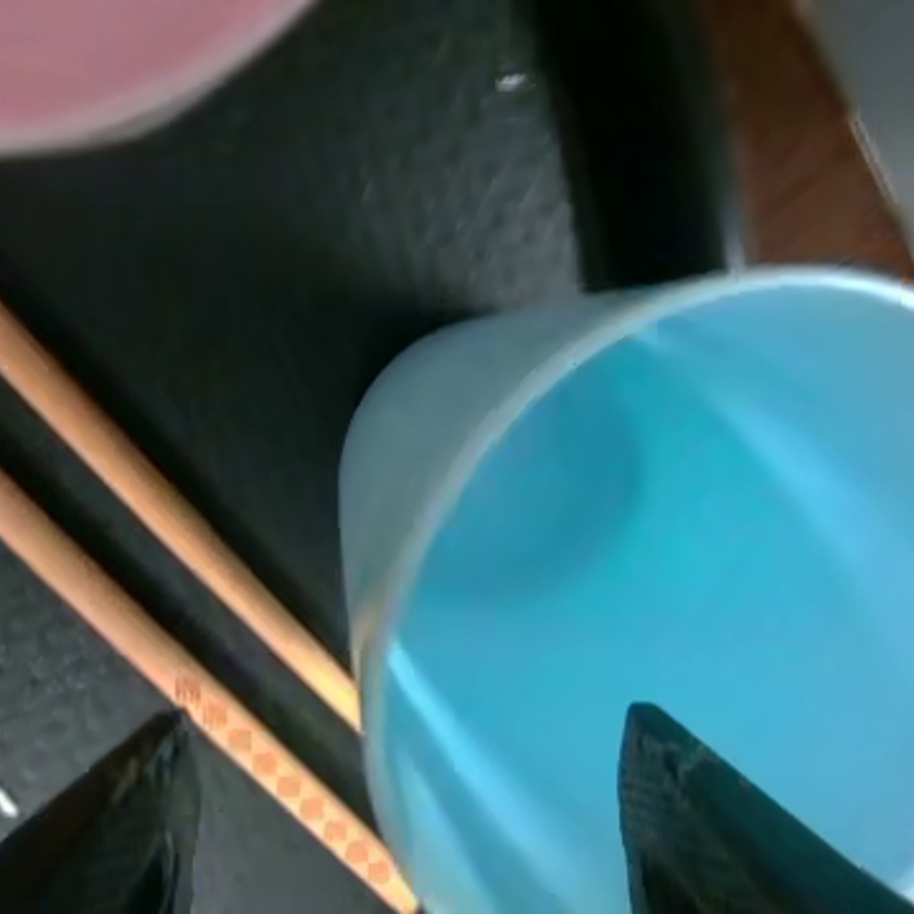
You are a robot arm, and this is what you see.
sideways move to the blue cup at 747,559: right by 2.1 in
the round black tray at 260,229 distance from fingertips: 3.7 in
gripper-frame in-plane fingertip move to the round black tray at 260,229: left by 1.0 in, up by 1.8 in
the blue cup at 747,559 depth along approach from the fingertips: 1.5 in
